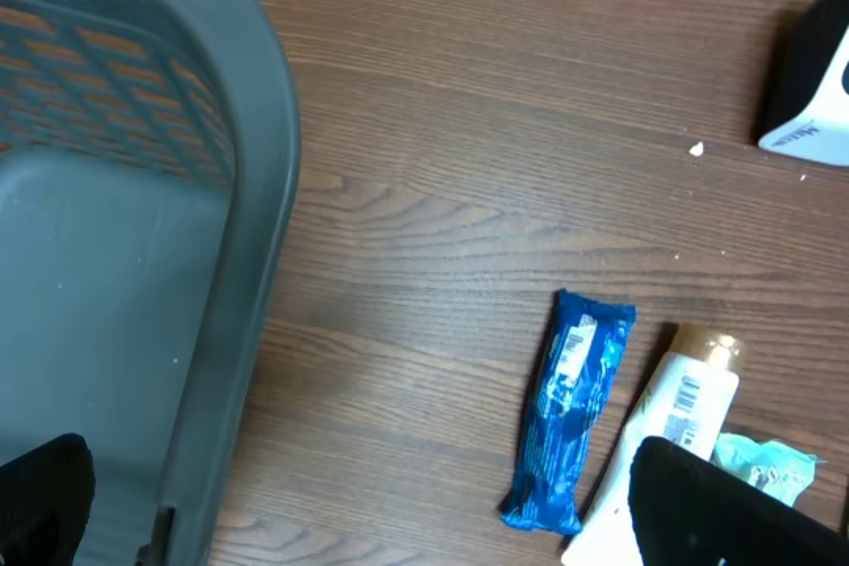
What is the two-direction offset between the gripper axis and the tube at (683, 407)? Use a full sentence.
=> The gripper should go 24.1 cm to the right and 17.2 cm down.
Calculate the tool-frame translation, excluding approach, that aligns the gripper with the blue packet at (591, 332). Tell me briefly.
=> Shift 17.9 cm to the right and 12.9 cm down.
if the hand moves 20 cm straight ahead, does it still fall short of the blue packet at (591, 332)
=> yes
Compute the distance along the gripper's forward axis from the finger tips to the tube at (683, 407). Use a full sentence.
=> The axial distance from the jaws to the tube at (683, 407) is 22.3 cm.
